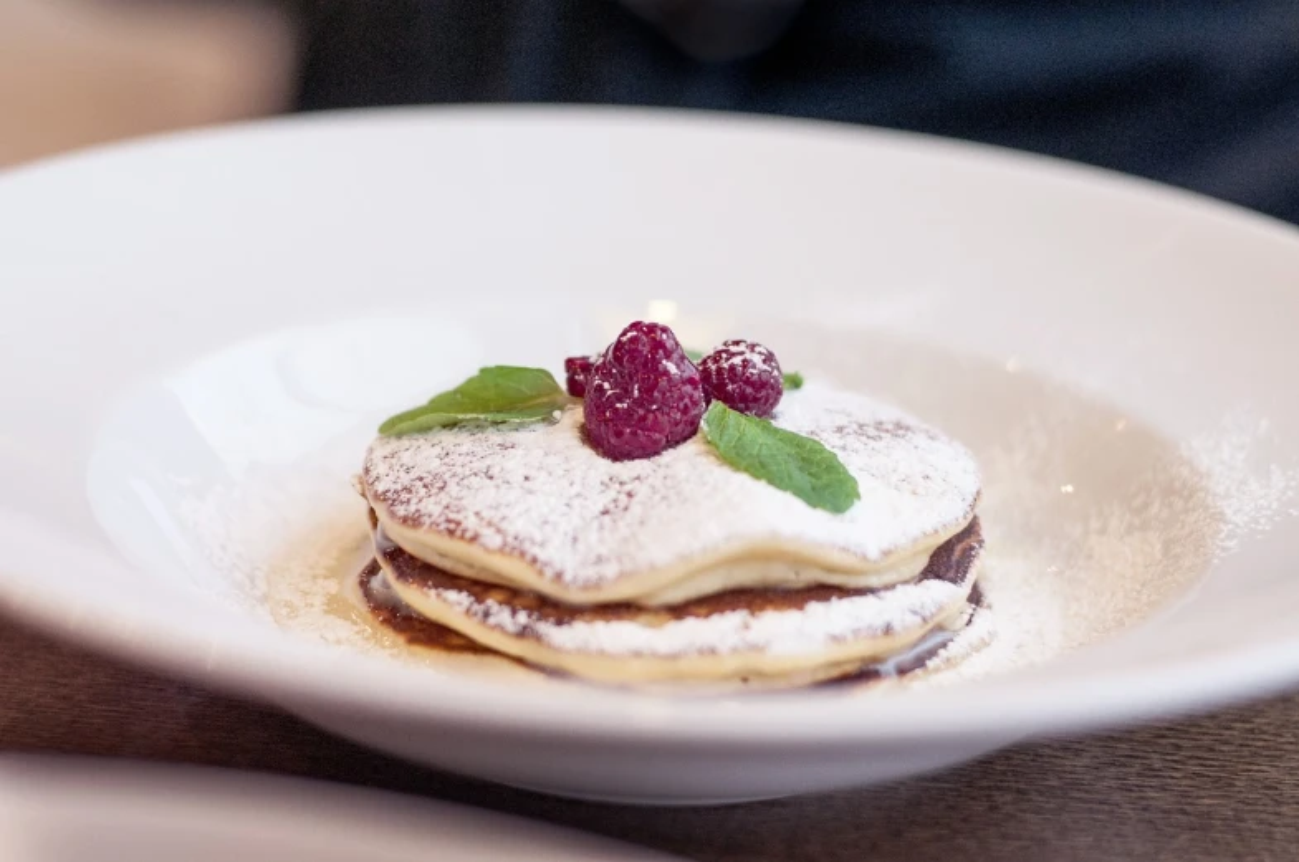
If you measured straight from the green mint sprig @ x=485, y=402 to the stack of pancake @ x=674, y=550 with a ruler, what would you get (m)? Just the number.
0.062

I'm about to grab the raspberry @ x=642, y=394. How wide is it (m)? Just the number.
0.019

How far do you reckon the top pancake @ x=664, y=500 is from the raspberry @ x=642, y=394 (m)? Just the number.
0.021

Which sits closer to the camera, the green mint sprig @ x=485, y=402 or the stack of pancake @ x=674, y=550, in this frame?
stack of pancake

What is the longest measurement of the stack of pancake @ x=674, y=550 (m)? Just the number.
0.091

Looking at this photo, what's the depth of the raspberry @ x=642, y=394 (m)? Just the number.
0.292

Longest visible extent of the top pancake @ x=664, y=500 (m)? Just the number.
0.093

